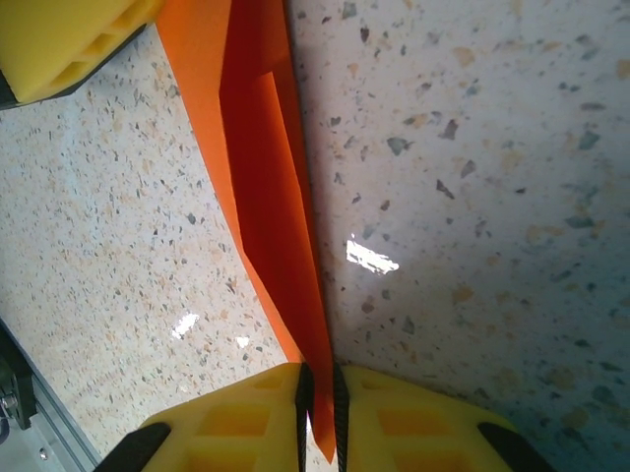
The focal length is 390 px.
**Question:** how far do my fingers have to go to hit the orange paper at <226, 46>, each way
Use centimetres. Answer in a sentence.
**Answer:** To bring the fingertips to the orange paper, the gripper must move 1.9 centimetres to the left, 7.3 centimetres up and 1.7 centimetres forward.

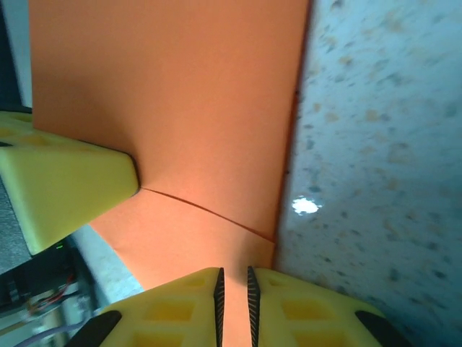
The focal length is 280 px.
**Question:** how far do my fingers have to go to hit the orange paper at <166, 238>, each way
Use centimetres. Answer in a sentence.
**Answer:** To bring the fingertips to the orange paper at <166, 238>, the gripper must move 2.8 centimetres to the left, 0.0 centimetres up and 2.1 centimetres forward.

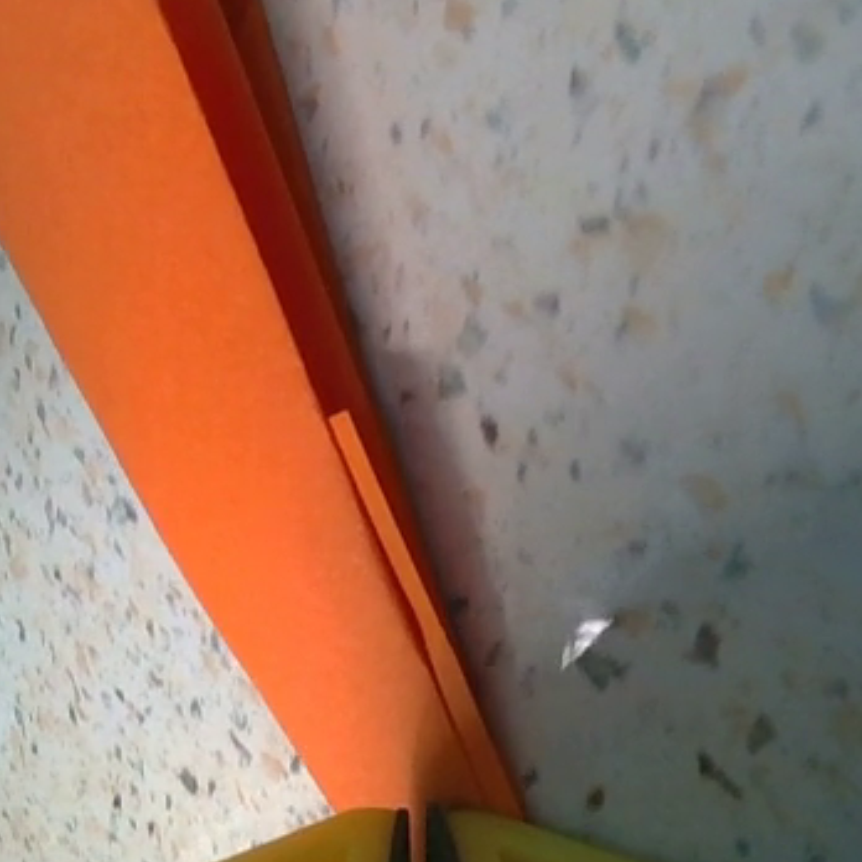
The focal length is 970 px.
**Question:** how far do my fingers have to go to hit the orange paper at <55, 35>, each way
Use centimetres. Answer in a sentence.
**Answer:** To bring the fingertips to the orange paper, the gripper must move 3.8 centimetres to the left, 7.1 centimetres up and 4.1 centimetres forward.

